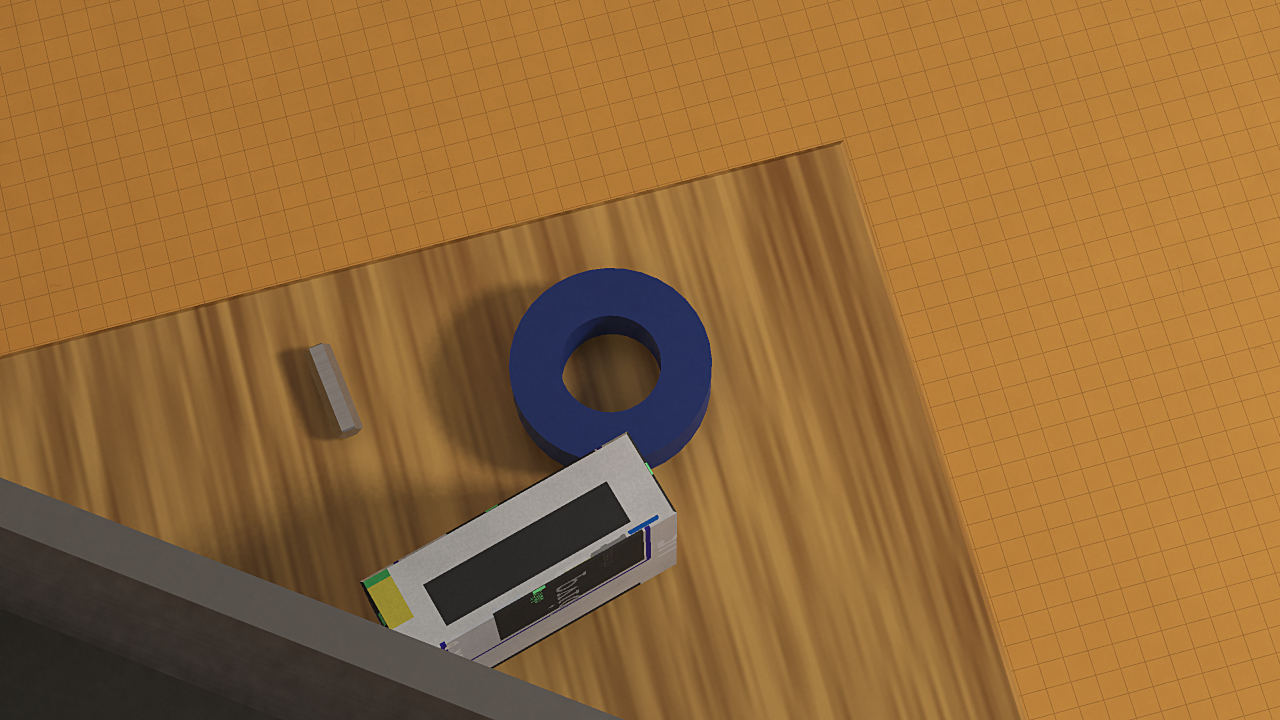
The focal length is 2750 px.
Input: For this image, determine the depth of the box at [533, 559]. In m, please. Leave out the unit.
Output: 0.799
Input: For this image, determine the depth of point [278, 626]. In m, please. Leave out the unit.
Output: 0.688
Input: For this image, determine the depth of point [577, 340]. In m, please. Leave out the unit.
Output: 0.882
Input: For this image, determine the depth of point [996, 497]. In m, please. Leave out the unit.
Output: 1.522
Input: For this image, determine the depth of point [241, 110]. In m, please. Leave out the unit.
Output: 1.597
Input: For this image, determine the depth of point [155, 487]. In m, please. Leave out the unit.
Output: 0.876
